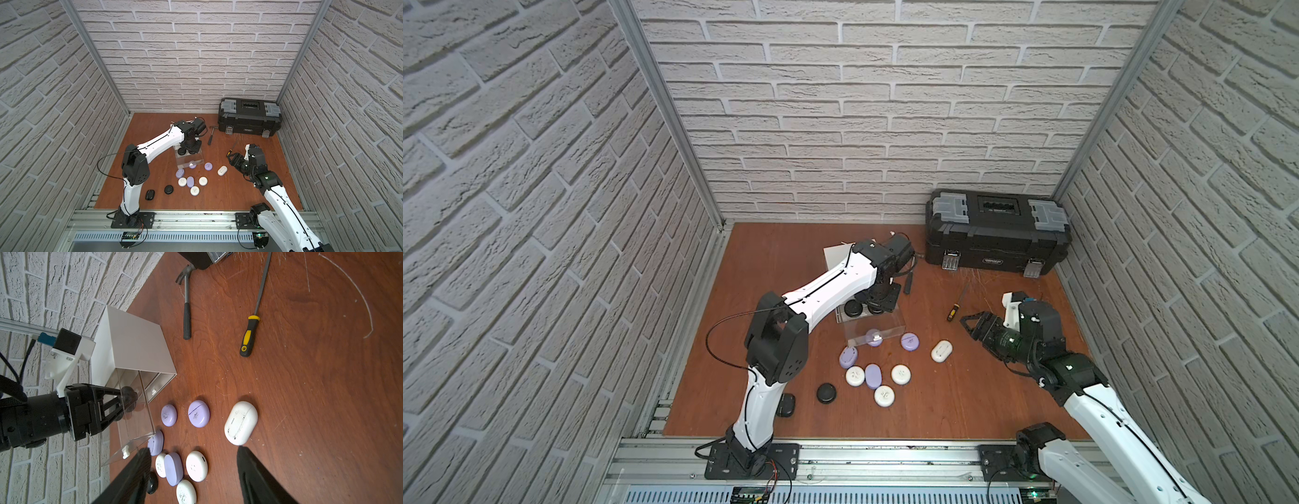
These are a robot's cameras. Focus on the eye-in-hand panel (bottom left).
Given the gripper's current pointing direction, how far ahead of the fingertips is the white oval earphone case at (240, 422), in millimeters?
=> About 97 mm.
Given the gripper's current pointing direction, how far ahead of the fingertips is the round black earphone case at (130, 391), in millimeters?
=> About 165 mm.
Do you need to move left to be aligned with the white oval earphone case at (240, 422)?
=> No.
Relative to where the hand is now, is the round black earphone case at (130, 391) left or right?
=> Left.
